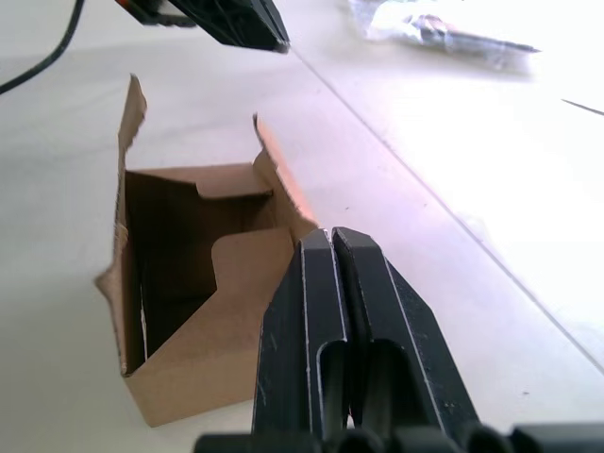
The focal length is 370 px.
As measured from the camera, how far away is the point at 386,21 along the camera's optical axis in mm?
489

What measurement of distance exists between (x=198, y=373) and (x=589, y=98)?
524 millimetres

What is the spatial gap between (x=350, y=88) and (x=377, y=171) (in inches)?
5.29

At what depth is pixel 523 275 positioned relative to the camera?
25.0cm

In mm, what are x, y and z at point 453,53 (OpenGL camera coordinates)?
(192, 220, -473)

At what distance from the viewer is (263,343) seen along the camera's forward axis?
0.202 feet

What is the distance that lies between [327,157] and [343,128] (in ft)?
0.155

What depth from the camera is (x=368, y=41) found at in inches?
18.76

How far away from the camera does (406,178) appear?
30.9 cm

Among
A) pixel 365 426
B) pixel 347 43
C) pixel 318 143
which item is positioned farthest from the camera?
pixel 347 43

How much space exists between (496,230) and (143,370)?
25.3cm

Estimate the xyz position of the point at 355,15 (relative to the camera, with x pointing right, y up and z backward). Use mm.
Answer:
(73, 295, -519)

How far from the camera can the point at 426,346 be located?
61 mm

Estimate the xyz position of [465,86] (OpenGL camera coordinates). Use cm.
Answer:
(18.6, 16.0, -42.5)

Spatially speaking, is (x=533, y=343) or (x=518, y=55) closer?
(x=533, y=343)

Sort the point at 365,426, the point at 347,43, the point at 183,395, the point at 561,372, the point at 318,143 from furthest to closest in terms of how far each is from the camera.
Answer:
1. the point at 347,43
2. the point at 318,143
3. the point at 561,372
4. the point at 183,395
5. the point at 365,426

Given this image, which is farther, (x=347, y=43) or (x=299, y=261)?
(x=347, y=43)

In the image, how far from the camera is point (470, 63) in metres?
0.461

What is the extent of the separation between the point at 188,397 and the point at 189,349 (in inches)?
1.42

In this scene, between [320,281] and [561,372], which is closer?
[320,281]

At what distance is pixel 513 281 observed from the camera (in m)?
0.246

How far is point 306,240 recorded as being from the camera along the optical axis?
8.4cm

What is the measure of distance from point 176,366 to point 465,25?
1.750 ft
